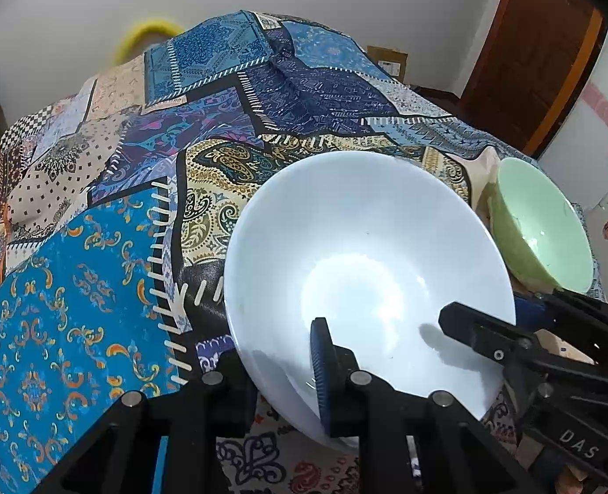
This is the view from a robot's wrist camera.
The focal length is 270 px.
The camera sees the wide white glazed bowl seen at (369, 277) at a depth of 15.3 cm.
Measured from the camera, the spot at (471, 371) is 10.9 cm away.
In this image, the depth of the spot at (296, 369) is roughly 11.3 cm.
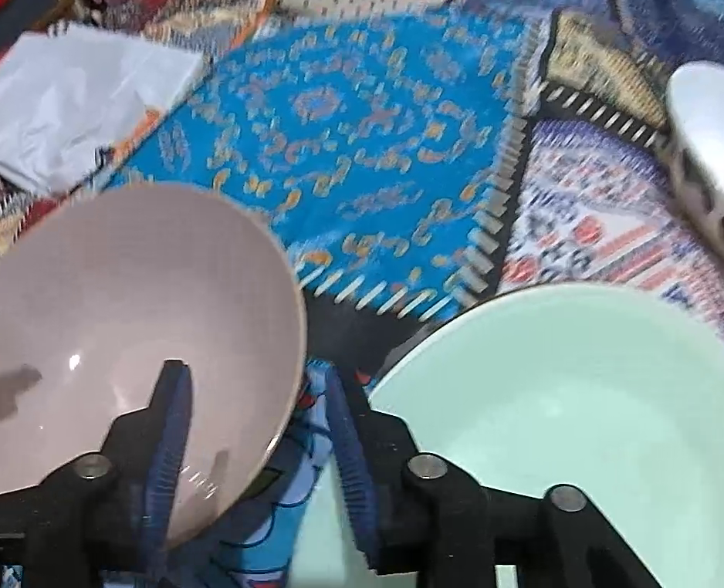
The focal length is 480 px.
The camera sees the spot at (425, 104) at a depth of 28.0 cm.
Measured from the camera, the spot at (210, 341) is 18.7 cm away.
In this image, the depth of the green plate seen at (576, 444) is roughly 15.7 cm.
